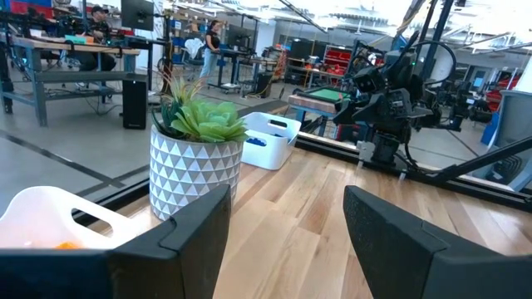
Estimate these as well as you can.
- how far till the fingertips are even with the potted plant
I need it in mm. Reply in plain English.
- About 226 millimeters, forward only.
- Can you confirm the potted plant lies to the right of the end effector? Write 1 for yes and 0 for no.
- 0
